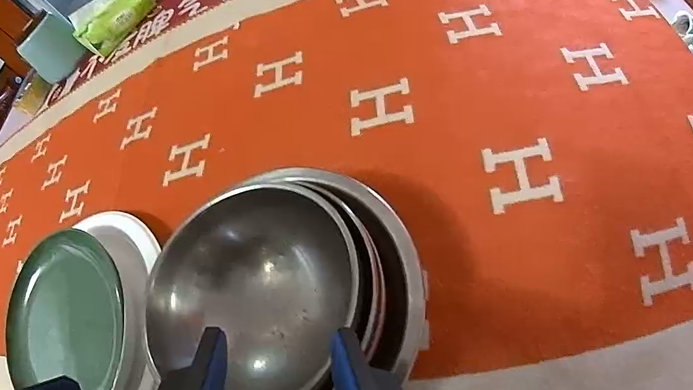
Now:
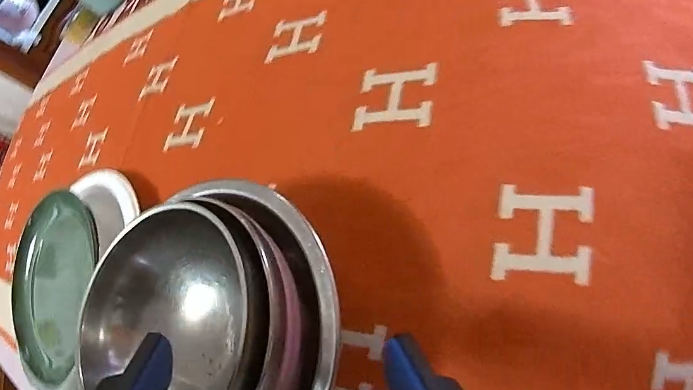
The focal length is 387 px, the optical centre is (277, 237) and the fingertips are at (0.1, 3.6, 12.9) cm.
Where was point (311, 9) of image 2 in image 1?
[287, 51]
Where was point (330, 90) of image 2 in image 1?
[323, 110]
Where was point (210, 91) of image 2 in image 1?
[202, 128]
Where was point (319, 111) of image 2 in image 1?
[318, 127]
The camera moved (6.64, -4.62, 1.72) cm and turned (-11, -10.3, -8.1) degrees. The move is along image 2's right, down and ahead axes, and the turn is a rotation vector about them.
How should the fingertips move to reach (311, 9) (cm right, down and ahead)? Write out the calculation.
In image 1: (287, 51)
Lens distortion: significant, but it mostly cancels in the depth
Corrected for the turn = (287, 51) rotated by (11, 10.3, 8.1) degrees = (400, -49)
Disparity in x = 400 - 311 = 89 px
Pixels from centre = 400 - 277 = 123 px
Depth = (focal length × move right - pixels from centre × move ahead) / disparity = (387 × 6.64 - 123 × 1.72) / 89 = (2569.68 - 211.56) / 89 = 2358.12 / 89 = 26.5 cm
Right of the camera ≈ 2.7 cm
Down from the camera ≈ -17.9 cm
Offset = (right, down, depth) - fingertips = (2.7, -17.9, 26.5) - (0.1, 3.6, 12.9) = (2.6, -21.5, 13.6) cm
Between the fingers? no
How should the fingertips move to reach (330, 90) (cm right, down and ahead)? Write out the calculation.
In image 1: (323, 110)
Lens distortion: small
Corrected for the turn = (323, 110) rotated by (11, 10.3, 8.1) degrees = (429, 27)
Disparity in x = 429 - 330 = 99 px
Pixels from centre = 429 - 277 = 152 px
Depth = (focal length × move right - pixels from centre × move ahead) / disparity = (387 × 6.64 - 152 × 1.72) / 99 = (2569.68 - 261.44) / 99 = 2308.24 / 99 = 23.3 cm
Right of the camera ≈ 3.4 cm
Down from the camera ≈ -9.4 cm
Offset = (right, down, depth) - fingertips = (3.4, -9.4, 23.3) - (0.1, 3.6, 12.9) = (3.3, -13.0, 10.4) cm
Between the fingers? no
